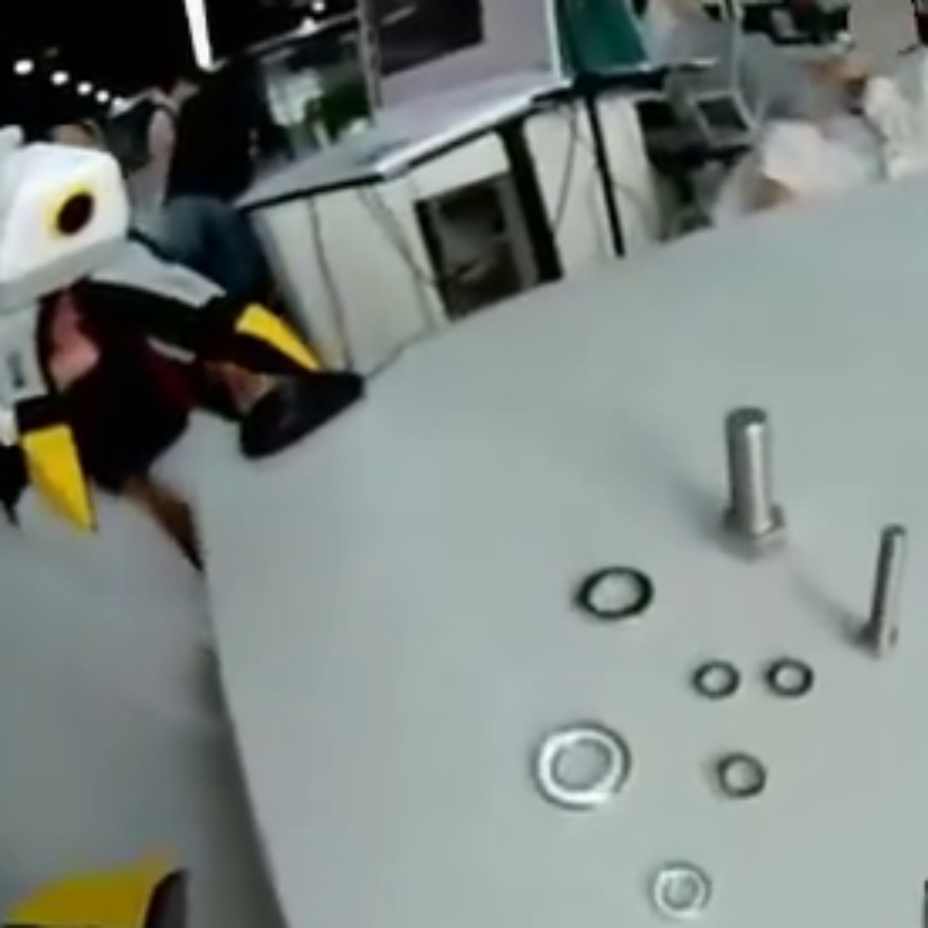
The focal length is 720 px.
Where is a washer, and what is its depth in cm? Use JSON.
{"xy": [582, 760], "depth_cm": 26.0}
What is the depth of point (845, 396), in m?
0.395
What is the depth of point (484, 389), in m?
0.506
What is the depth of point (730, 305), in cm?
52.3
